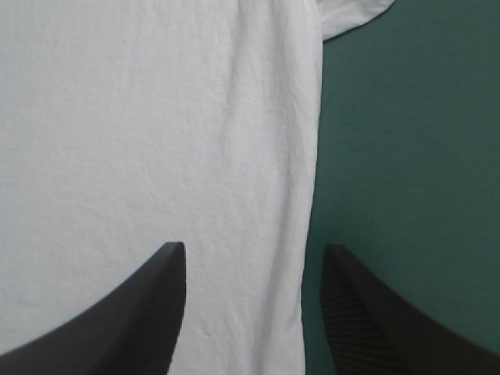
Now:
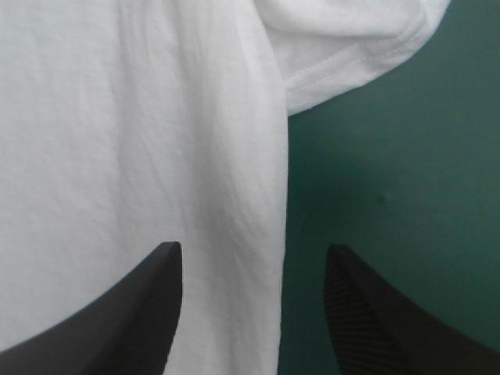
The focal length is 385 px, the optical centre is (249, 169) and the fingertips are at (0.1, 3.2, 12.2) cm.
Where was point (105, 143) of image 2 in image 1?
[224, 60]
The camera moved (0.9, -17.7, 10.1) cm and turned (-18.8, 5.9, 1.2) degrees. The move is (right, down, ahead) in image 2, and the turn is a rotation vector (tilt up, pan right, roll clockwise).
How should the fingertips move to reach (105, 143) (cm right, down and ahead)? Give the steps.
Same point in image 1: (224, 60)
Lens distortion: small
Without the rotation = (224, 60) rotated by (18.8, -5.9, -1.2) degrees = (171, -98)
Parallax in y = -98 - 143 = -241 px
Pixels from centre = -98 - 169 = -267 px
Depth = (focal length · move down - pixels from centre · move ahead) / parallax = (385 · (-17.7) - (-267) · 10.1) / (-241) = (-6814.5 - (-2696.7)) / (-241) = -4117.8 / (-241) = 17.1 cm
Right of the camera = (x - centre x) · depth / focal length = (105 - 249) · 17.1 / 385 = -6.4 cm
Down from the camera = (y - centre y) · depth / focal length = (143 - 169) · 17.1 / 385 = -1.2 cm
Offset = (right, down, depth) - fingertips = (-6.4, -1.2, 17.1) - (0.1, 3.2, 12.2) = (-6.5, -4.4, 4.9) cm
Between the fingers? no
